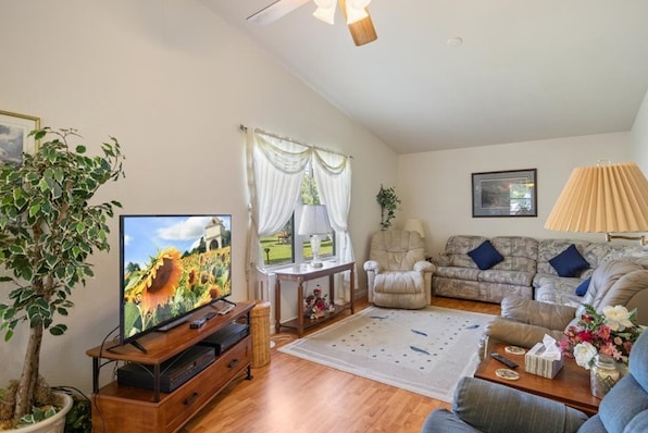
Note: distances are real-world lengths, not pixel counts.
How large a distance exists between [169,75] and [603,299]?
349 cm

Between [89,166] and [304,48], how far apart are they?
8.24 feet

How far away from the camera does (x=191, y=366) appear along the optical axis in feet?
6.82

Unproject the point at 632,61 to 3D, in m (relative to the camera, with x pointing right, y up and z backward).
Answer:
(2.92, 1.47, -3.18)

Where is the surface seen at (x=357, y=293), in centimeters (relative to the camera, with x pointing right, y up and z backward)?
(51, -118, -515)

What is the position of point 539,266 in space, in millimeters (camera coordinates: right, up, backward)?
(3119, -715, -4825)

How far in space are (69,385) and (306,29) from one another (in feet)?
11.1

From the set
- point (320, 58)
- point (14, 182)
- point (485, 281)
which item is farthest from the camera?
point (485, 281)

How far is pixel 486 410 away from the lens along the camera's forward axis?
1305 mm

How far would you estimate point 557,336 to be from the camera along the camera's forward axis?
6.63ft

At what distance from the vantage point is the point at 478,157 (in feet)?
18.6

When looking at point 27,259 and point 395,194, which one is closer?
point 27,259

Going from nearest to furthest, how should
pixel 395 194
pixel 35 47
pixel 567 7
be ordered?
pixel 35 47, pixel 567 7, pixel 395 194

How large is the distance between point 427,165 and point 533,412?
527cm

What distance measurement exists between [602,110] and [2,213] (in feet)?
18.6

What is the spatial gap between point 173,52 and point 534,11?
295 centimetres

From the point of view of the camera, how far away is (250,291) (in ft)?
11.4

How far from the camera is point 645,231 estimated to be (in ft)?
4.42

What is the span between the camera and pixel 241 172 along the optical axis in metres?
3.41

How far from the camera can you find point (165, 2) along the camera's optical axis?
2.74m

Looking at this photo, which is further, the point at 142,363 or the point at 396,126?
the point at 396,126

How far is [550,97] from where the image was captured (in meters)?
3.95

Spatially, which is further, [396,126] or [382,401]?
[396,126]
